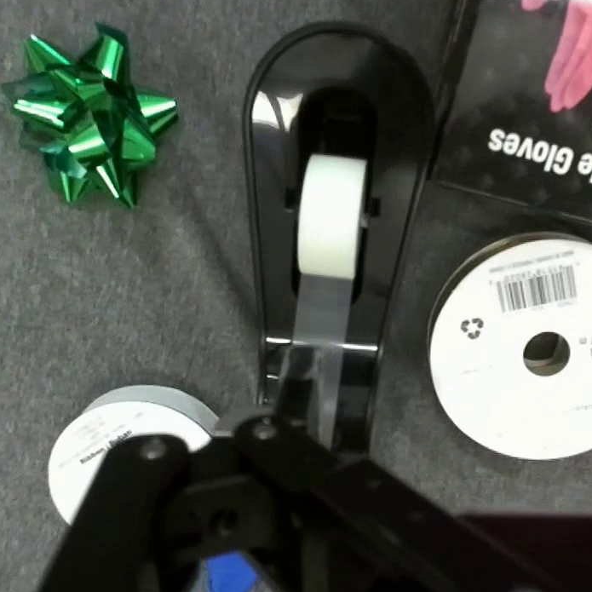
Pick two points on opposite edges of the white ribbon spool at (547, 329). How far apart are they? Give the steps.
Real size ~ 10.3 cm
Edges: (542, 460), (551, 232)
Size in the image = sqrt((551 - 542)**2 + (460 - 232)**2) = 228 px
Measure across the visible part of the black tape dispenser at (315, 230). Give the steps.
Real size ~ 5.5 cm
Edges: (249, 217), (405, 250)
Size in the image = sqrt((405 - 249)**2 + (250 - 217)**2) = 159 px
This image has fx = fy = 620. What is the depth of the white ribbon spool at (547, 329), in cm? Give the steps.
Depth = focal length * real size / size in the image = 620 * 10.3 / 228 = 28.0 cm
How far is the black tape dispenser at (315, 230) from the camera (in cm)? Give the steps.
Depth = focal length * real size / size in the image = 620 * 5.5 / 159 = 21.4 cm
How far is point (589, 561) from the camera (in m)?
0.087
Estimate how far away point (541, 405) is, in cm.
27.4
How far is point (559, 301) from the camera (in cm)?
26.0
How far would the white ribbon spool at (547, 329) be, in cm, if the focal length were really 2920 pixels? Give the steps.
Depth = focal length * real size / size in the image = 2920 * 10.3 / 228 = 131.9 cm
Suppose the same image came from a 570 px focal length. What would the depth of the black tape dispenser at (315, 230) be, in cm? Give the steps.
Depth = focal length * real size / size in the image = 570 * 5.5 / 159 = 19.7 cm
